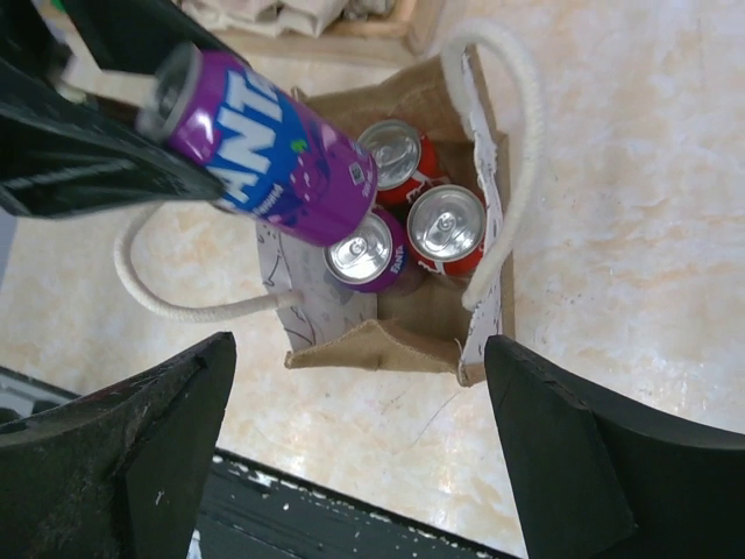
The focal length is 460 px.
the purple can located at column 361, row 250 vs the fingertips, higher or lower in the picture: Higher.
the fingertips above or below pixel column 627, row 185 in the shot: Below.
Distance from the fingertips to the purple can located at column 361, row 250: 0.19 metres.
